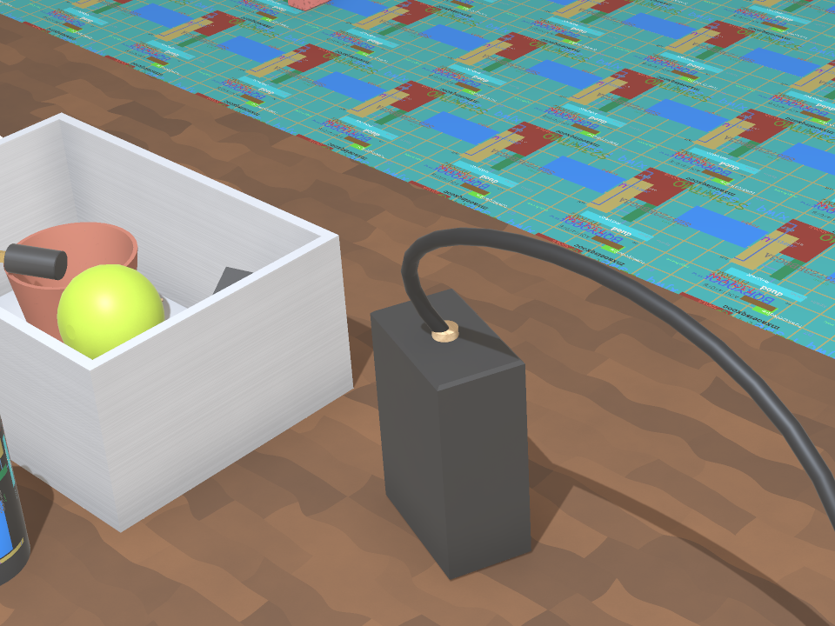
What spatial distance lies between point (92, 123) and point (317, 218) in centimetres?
29.0

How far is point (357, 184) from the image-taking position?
144.9cm

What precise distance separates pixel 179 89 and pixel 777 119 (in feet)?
4.950

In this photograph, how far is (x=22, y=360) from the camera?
107.6cm

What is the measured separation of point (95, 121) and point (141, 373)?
1.925 ft

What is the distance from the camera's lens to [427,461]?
100.1 cm

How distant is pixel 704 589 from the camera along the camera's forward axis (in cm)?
100.6

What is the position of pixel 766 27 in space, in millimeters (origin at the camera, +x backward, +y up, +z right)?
(-3215, 521, 637)

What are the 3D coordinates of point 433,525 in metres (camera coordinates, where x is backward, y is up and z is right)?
(-1.023, -0.123, 0.009)

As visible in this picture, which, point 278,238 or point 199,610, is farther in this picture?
point 278,238

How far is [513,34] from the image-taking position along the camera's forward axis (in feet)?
10.683

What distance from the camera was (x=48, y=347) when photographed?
1.043m

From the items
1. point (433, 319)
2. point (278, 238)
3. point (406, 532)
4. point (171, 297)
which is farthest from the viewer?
point (171, 297)

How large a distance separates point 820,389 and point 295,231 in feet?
1.188

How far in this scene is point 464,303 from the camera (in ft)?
3.358

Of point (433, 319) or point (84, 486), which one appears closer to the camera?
point (433, 319)

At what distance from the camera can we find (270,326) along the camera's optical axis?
111.7 centimetres
